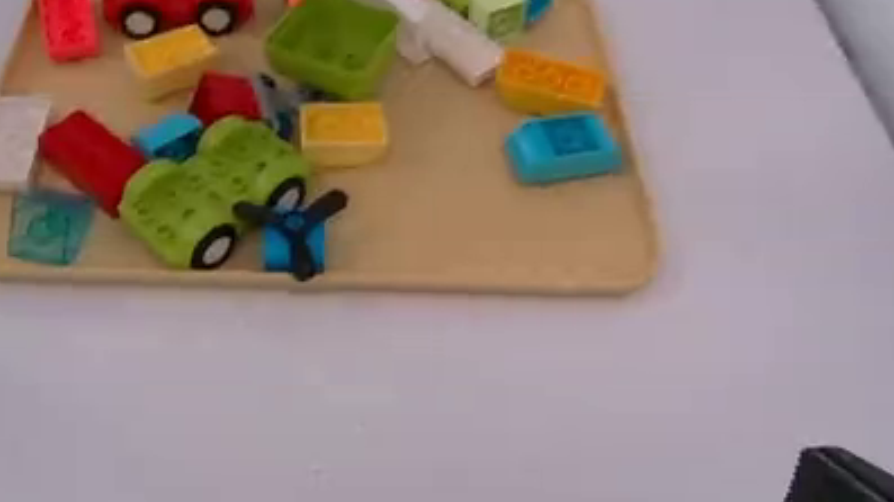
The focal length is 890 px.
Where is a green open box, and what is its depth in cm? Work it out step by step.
Position in the image: (332, 43)
Opposite edges: (279, 26), (390, 63)
Apparent size = √((390 − 279)² + (63 − 26)²) = 117 px
Actual size ≈ 7.0 cm
Depth = focal length × actual size ÷ apparent size = 890 × 7.0 ÷ 117 = 53.2 cm
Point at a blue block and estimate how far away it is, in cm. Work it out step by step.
Position in the image: (564, 147)
Opposite edges: (508, 154), (618, 141)
Apparent size = √((618 − 508)² + (154 − 141)²) = 111 px
Actual size ≈ 6.4 cm
Depth = focal length × actual size ÷ apparent size = 890 × 6.4 ÷ 111 = 51.3 cm
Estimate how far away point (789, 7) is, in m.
0.648
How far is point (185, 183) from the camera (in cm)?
46.8
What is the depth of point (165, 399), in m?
0.415
